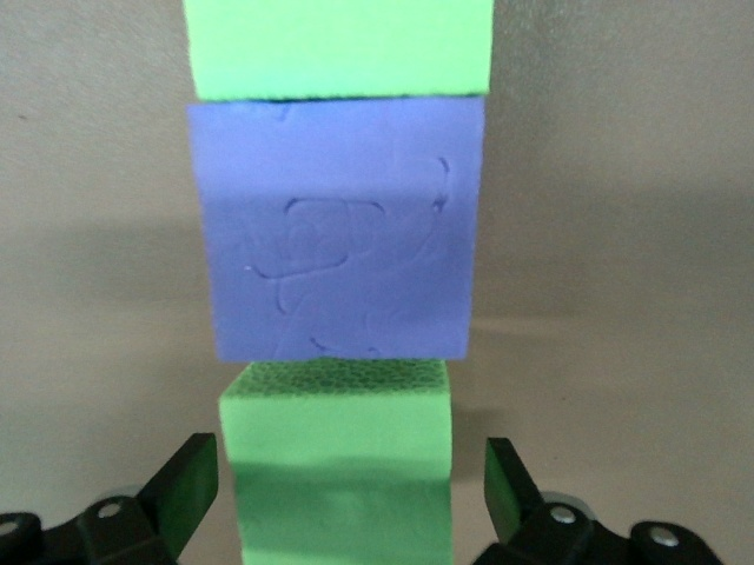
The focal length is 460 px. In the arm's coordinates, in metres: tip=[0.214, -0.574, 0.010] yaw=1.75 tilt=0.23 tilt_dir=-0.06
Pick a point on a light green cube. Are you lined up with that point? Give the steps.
Light green cube: at (336, 465)
Spot straight below the gripper: (352, 460)
Offset right in the image ≈ 0.001 m
Offset up in the image ≈ 0.029 m
Image right, in the arm's axes = (cos(yaw), sin(yaw)) = (cos(1.75), sin(1.75)) = (-0.178, 0.984)
Image up, in the arm's axes = (-sin(yaw), cos(yaw)) = (-0.984, -0.178)
Move = offset right × image right + offset up × image up = 0.001 × (-0.178, 0.984) + 0.029 × (-0.984, -0.178) = (-0.029, -0.004) m
Target = tip + move = (0.214, -0.574) + (-0.029, -0.004) = (0.185, -0.578) m
Length of the move = √((-0.029)² + (-0.004)²) = 0.029 m
Lined up (within 0.02 m)? 0.029 ≥ 0.02, so no
